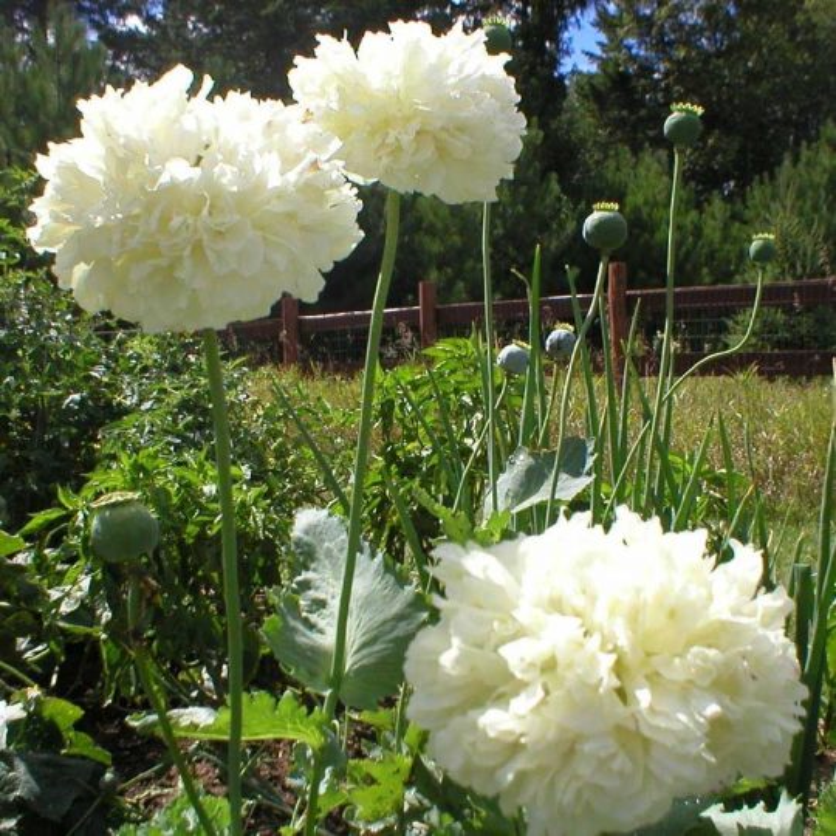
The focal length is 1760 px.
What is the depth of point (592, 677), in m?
0.62
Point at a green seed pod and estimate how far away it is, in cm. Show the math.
Pixel: (123, 528)
Opposite edges: (107, 494), (135, 559)
Size in the image = √((135 − 107)² + (559 − 494)²) = 71 px
Actual size ≈ 3.0 cm
Distance = focal length × actual size / size in the image = 1760 × 3.0 / 71 = 74.4 cm
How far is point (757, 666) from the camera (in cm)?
64.7
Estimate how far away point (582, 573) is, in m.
0.65
